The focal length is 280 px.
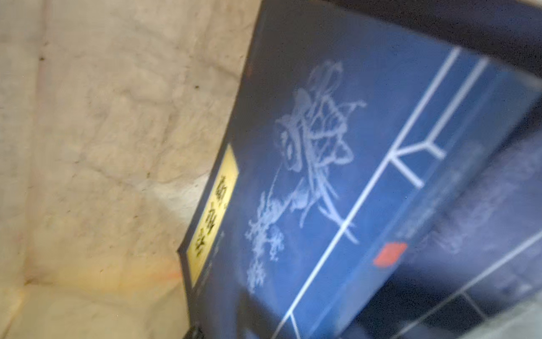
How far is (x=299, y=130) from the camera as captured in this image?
0.321 ft

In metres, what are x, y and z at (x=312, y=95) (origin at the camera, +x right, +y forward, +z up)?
(0.013, 0.094, 0.022)

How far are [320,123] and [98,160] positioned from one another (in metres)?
0.128

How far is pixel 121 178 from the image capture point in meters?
0.161

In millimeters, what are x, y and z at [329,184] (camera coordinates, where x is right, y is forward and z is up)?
(16, 80, -4)

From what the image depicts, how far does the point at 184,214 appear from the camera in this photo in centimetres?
18.3

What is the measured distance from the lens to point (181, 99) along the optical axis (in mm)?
152

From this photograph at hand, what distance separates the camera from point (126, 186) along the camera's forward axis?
16.4cm

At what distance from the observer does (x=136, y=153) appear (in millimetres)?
158

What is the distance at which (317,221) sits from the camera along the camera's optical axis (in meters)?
0.082

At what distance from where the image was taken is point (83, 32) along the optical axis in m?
0.126

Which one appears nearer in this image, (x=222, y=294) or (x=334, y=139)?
(x=334, y=139)

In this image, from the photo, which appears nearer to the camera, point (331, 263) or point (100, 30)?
point (331, 263)

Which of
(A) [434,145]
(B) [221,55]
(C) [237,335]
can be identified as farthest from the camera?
(B) [221,55]

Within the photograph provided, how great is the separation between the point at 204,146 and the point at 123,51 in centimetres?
6.0

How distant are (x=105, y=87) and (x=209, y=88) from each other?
0.051 m

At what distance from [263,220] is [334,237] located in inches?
1.53

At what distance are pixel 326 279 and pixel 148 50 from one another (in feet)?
0.418

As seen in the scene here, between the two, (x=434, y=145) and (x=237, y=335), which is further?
(x=237, y=335)

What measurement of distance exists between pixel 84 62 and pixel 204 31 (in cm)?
5.8

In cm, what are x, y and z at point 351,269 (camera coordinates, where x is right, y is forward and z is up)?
(1.9, 6.8, -2.3)

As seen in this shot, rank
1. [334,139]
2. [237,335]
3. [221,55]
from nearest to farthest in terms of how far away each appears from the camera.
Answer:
[334,139] → [237,335] → [221,55]

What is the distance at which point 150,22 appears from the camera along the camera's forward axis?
0.437 ft
